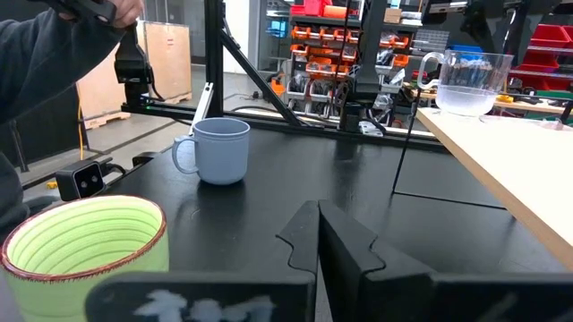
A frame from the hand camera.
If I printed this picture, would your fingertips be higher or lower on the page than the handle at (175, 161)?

lower

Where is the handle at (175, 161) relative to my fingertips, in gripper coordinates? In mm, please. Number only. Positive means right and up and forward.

[-185, -101, 324]

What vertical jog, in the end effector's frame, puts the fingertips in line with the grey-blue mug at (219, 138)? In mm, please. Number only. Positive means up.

-60

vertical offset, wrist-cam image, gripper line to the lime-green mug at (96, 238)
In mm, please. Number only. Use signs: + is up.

-74

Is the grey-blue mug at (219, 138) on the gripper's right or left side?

left

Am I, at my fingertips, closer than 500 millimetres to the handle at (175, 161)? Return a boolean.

true

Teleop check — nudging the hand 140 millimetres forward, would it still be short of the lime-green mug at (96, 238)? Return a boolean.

false

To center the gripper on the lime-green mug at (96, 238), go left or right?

left

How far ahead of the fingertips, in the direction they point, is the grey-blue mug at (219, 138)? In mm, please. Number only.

312

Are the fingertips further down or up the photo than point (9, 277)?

up

